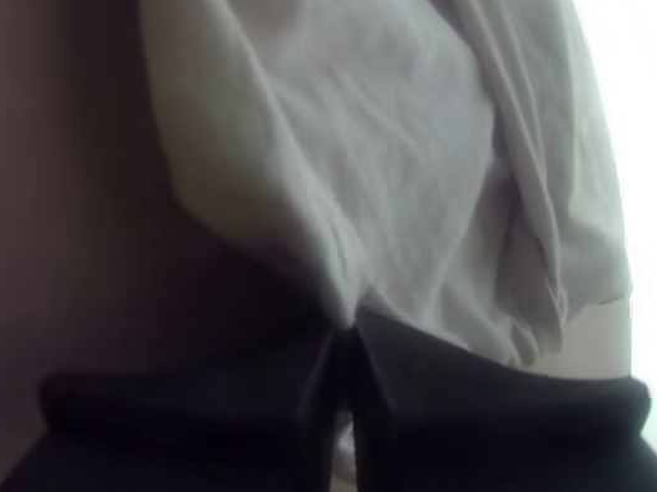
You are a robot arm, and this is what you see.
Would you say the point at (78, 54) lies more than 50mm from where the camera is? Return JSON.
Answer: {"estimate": true}
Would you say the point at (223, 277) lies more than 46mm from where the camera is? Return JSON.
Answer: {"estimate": true}
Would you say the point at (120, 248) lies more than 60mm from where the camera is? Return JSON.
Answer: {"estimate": true}
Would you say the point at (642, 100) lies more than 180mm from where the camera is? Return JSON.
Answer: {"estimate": true}
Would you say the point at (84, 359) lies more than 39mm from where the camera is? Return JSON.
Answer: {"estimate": true}
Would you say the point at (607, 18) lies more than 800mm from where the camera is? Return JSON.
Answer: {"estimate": false}
